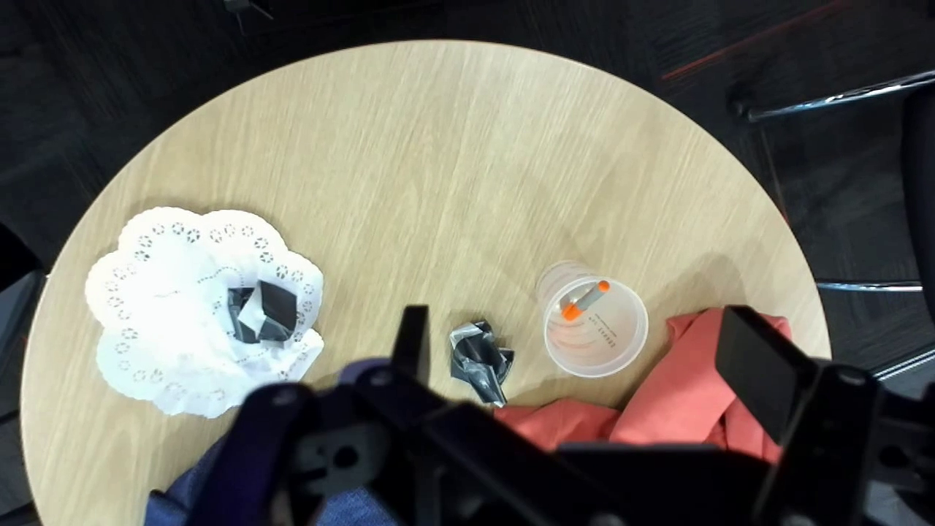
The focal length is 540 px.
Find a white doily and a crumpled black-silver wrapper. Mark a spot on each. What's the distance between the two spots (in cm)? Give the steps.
White doily: at (168, 306), depth ~ 53.6 cm
Crumpled black-silver wrapper: at (480, 359), depth ~ 54.4 cm
Offset in the image plane ~ 31.7 cm
Depth offset = 54.4 - 53.6 = 0.8 cm
Total distance = sqrt(offset in the image plane**2 + depth offset**2) = sqrt(31.7**2 + 0.8**2) = 31.7 cm
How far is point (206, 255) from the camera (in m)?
0.530
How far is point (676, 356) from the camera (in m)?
0.560
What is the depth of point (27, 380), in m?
0.555
